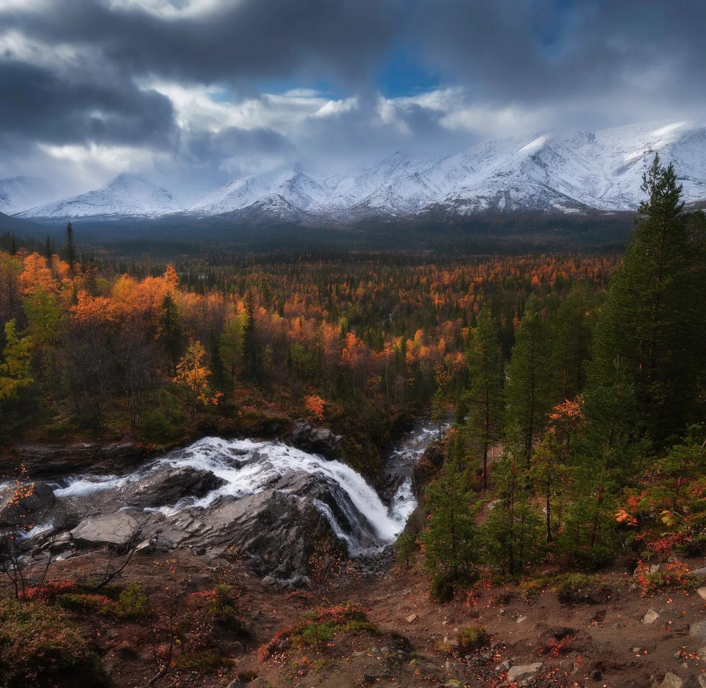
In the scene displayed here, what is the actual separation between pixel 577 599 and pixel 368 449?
4284 cm

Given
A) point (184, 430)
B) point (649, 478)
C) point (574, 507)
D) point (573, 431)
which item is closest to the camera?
point (574, 507)

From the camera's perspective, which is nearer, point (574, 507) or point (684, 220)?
point (574, 507)

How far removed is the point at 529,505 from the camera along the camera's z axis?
16281mm

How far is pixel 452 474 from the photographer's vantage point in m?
17.5

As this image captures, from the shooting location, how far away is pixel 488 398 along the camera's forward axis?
3500 centimetres

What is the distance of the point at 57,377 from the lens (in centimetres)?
4275

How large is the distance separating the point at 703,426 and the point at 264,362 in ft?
191

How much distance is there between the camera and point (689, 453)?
1339 cm

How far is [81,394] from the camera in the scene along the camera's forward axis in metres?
43.9

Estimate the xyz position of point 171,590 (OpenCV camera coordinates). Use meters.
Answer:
(-9.80, 13.32, 20.89)

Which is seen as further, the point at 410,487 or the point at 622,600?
the point at 410,487

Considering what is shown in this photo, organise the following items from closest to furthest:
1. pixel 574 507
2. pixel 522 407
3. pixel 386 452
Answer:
pixel 574 507 → pixel 522 407 → pixel 386 452

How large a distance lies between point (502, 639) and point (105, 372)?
154 feet

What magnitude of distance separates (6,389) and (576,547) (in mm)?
45717

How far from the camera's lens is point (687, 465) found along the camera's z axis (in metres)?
14.6

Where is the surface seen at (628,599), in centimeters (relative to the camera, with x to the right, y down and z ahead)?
(908, 841, 1273)

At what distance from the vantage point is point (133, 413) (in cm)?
4306

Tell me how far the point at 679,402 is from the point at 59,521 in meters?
42.4

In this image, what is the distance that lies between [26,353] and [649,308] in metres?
52.2

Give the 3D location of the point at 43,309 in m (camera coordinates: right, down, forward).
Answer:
(-36.26, -4.08, 45.22)

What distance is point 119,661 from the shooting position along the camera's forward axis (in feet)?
45.5

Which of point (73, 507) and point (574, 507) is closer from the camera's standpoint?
point (574, 507)
